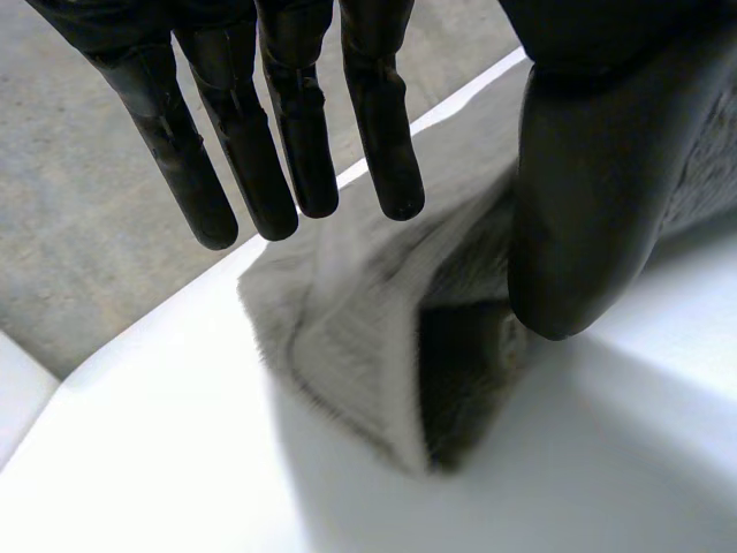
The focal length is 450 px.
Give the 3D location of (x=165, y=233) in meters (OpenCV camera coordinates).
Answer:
(-0.237, -0.055, 0.522)

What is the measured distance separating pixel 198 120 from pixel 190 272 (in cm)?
17.5

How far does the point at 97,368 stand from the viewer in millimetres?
456

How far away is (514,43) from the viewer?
0.602 m

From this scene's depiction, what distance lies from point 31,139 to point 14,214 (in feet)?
0.264

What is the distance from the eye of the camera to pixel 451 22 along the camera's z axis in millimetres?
569

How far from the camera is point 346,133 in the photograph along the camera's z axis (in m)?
0.560

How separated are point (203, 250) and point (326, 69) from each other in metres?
0.260

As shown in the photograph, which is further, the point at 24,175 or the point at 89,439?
the point at 24,175

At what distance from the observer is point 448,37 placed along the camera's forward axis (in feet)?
1.879

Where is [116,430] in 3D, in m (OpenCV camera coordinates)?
(-0.163, 0.097, 0.289)

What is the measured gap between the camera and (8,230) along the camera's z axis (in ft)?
1.546

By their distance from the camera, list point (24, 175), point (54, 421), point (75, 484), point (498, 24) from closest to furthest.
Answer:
point (75, 484), point (54, 421), point (24, 175), point (498, 24)

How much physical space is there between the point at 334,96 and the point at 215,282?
0.266 m

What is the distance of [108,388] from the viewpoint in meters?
0.372

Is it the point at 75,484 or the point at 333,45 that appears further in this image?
the point at 333,45

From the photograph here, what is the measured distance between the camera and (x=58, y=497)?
0.256 metres

